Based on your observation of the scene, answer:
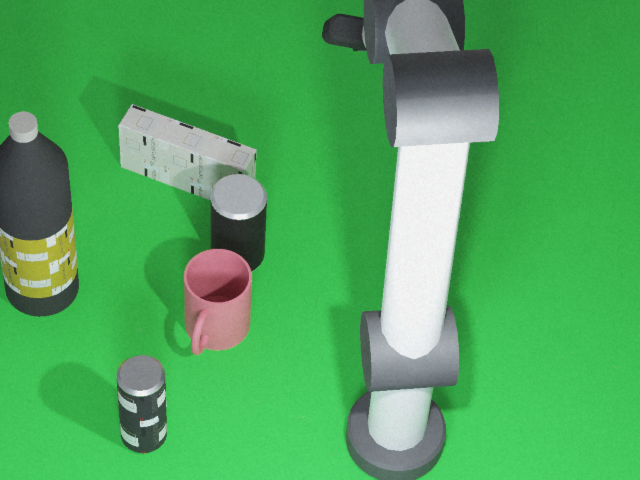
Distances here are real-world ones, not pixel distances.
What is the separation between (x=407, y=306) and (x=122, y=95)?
691 mm

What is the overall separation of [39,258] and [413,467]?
0.48 meters

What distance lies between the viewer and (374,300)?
2.39 meters

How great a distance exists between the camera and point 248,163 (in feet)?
7.86

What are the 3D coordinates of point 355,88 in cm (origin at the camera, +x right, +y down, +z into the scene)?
(4.6, -19.6, 258.0)

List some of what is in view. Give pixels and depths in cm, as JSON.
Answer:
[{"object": "box", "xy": [180, 152], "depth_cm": 241.0}]

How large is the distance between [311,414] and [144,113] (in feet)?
1.42

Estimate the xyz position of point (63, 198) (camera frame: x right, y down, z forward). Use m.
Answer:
(-0.284, -0.046, 2.202)

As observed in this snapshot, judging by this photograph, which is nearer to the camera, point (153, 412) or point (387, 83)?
point (387, 83)

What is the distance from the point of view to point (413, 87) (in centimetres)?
177.5

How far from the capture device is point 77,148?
98.49 inches

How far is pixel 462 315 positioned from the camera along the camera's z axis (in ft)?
7.82

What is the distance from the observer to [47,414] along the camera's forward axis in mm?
2277

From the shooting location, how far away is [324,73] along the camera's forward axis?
8.505 ft

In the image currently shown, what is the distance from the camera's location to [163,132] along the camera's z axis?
241.5 cm

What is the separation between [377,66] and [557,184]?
291 millimetres

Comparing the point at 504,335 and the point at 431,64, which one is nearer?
the point at 431,64

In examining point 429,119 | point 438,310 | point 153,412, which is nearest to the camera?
point 429,119
